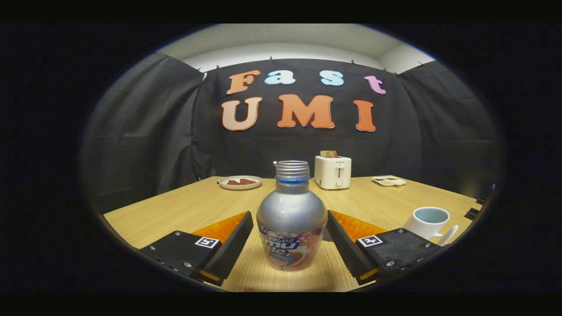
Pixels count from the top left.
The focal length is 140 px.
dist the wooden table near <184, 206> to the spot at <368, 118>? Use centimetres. 100.3 cm
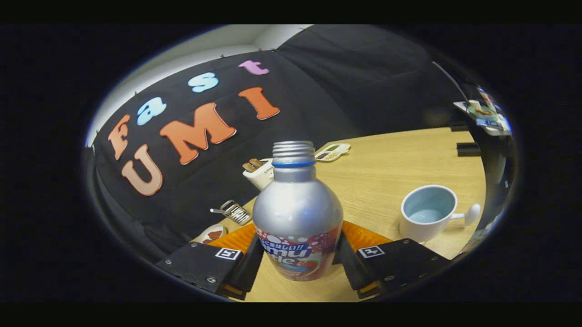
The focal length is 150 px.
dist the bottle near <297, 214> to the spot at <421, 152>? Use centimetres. 37.4 cm
